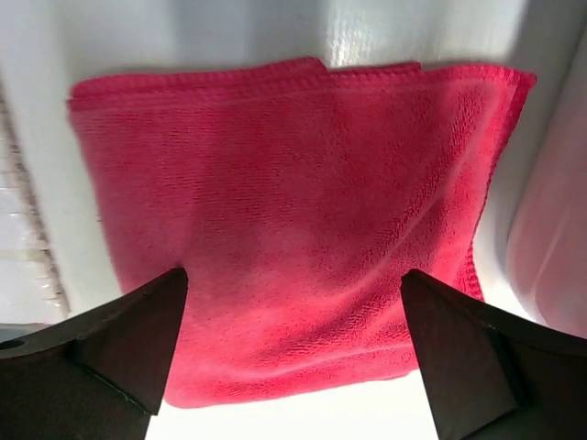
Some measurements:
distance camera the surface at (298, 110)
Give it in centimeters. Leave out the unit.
13.7
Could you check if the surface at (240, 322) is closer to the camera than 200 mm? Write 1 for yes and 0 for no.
1
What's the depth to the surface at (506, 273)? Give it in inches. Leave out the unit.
7.5
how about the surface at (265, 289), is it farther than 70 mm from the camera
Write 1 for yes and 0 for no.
1
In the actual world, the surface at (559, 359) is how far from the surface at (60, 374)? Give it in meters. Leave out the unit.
0.092
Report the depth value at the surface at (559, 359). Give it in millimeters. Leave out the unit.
60
